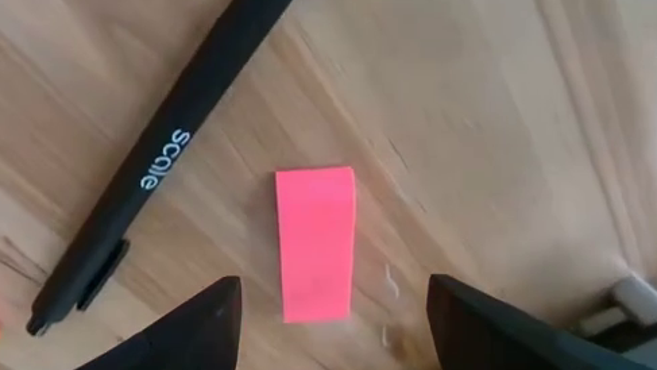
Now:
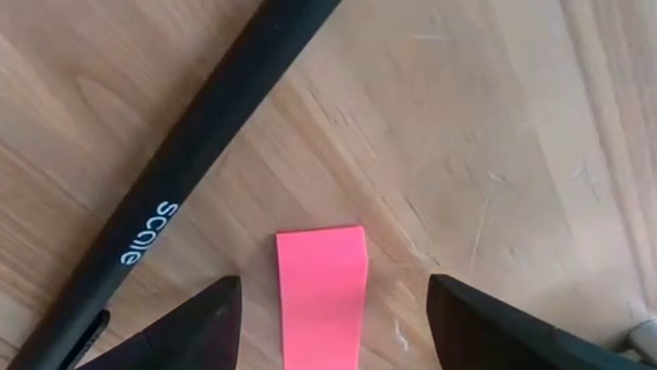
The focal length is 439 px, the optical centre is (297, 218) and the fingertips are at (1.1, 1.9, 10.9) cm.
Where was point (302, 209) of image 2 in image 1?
[298, 149]
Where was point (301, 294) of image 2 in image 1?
[297, 231]
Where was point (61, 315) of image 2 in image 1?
[86, 242]
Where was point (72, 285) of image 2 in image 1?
[97, 213]
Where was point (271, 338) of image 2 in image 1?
[272, 275]
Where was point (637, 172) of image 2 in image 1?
[605, 123]
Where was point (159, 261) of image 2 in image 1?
[173, 193]
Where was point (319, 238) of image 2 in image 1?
[312, 177]
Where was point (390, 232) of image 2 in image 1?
[377, 174]
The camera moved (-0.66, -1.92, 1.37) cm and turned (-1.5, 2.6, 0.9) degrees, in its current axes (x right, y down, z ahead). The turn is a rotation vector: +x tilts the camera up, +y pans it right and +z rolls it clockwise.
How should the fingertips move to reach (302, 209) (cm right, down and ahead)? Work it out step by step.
Same point in image 1: (298, 149)
Lens distortion: small
With the camera's turn undone = (298, 149) rotated by (1.5, -2.6, -0.9) degrees = (277, 137)
Parallax in y = 137 − 209 = -72 px
Pixels from centre = 137 − 218 = -81 px
Depth = (focal length × move down − pixels from centre × move ahead) ÷ parallax = (439 × (-1.92) − (-81) × 1.37) ÷ (-72) = (-842.88 − (-110.97)) ÷ (-72) = -731.91 ÷ (-72) = 10.2 cm
Right of the camera = (x − centre x) × depth ÷ focal length = (302 − 297) × 10.2 ÷ 439 = 0.1 cm
Down from the camera = (y − centre y) × depth ÷ focal length = (209 − 218) × 10.2 ÷ 439 = -0.2 cm
Offset = (right, down, depth) − fingertips = (0.1, -0.2, 10.2) − (1.1, 1.9, 10.9) = (-1.0, -2.1, -0.7) cm
Between the fingers? no
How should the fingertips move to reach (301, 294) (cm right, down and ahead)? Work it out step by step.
Same point in image 1: (297, 231)
Lens distortion: small
With the camera's turn undone = (297, 231) rotated by (1.5, -2.6, -0.9) degrees = (277, 220)
Parallax in y = 220 − 294 = -74 px
Pixels from centre = 220 − 218 = 2 px
Depth = (focal length × move down − pixels from centre × move ahead) ÷ parallax = (439 × (-1.92) − 2 × 1.37) ÷ (-74) = (-842.88 − 2.74) ÷ (-74) = -845.62 ÷ (-74) = 11.4 cm
Right of the camera = (x − centre x) × depth ÷ focal length = (301 − 297) × 11.4 ÷ 439 = 0.1 cm
Down from the camera = (y − centre y) × depth ÷ focal length = (294 − 218) × 11.4 ÷ 439 = 2.0 cm
Offset = (right, down, depth) − fingertips = (0.1, 2.0, 11.4) − (1.1, 1.9, 10.9) = (-1.0, 0.1, 0.5) cm
Between the fingers? yes
